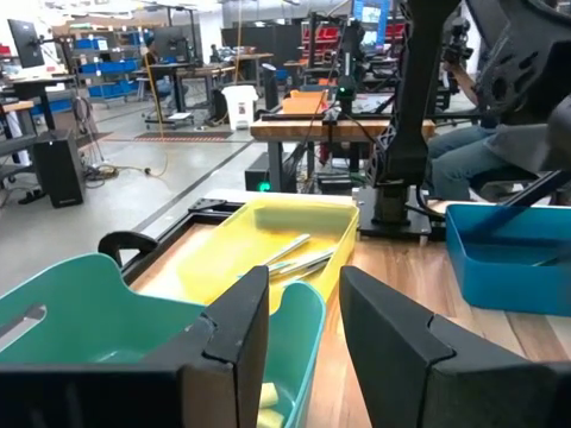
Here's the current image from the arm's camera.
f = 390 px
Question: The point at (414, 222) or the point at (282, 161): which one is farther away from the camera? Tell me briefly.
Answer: Looks like the point at (282, 161).

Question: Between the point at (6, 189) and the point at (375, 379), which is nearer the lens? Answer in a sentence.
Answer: The point at (375, 379) is nearer the lens.

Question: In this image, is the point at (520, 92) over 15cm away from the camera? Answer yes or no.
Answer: Yes

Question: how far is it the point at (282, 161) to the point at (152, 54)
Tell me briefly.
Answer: Around 392.2cm, point to point.

